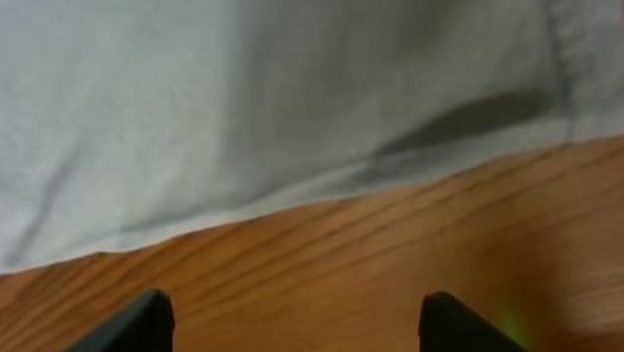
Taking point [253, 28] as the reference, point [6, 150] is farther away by 37 mm.
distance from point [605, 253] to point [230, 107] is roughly 141 mm
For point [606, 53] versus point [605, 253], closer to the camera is point [606, 53].
